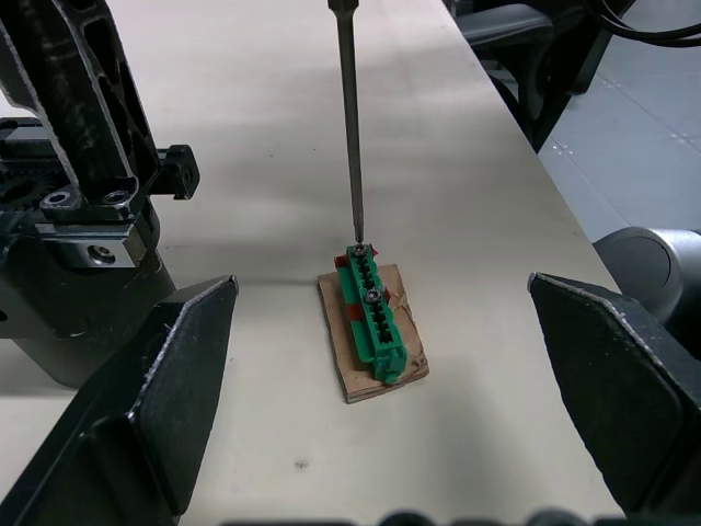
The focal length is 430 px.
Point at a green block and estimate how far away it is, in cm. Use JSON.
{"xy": [380, 347], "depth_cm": 12.3}
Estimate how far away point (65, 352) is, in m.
0.117
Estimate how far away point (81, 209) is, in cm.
9.2
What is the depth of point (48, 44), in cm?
7.7
